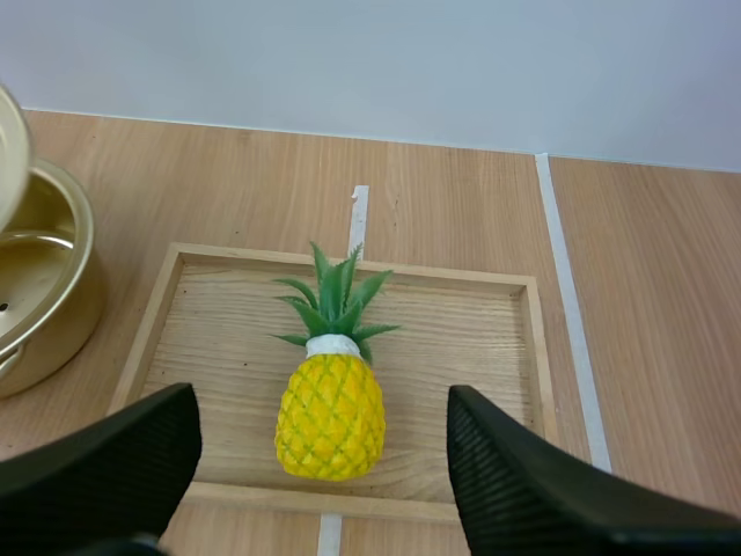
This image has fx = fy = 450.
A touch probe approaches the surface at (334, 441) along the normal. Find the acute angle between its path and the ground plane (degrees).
73

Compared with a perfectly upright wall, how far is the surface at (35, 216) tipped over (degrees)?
14

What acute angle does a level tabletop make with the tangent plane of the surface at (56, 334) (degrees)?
76

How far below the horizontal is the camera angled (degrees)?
58

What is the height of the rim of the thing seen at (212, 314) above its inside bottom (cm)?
1.5

